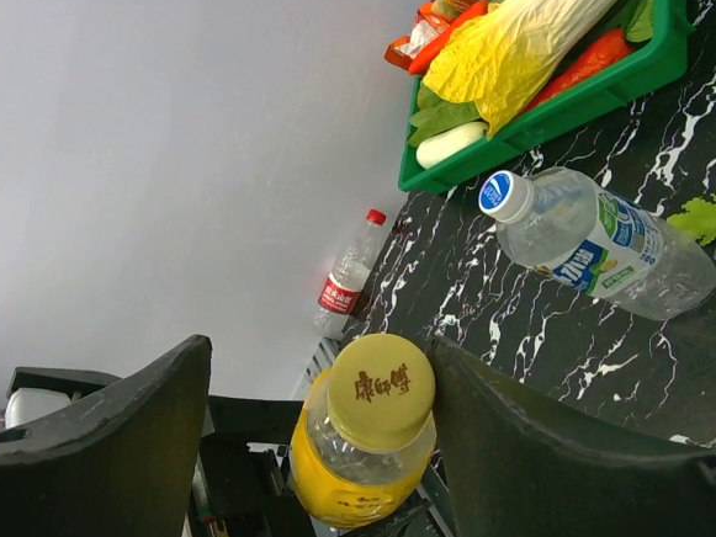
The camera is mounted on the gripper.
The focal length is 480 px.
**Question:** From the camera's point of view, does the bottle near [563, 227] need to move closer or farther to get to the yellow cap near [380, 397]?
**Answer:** Closer

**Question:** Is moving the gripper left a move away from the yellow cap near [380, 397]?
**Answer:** Yes

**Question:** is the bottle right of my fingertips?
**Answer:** Yes

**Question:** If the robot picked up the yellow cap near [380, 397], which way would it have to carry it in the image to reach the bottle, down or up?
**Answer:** Up

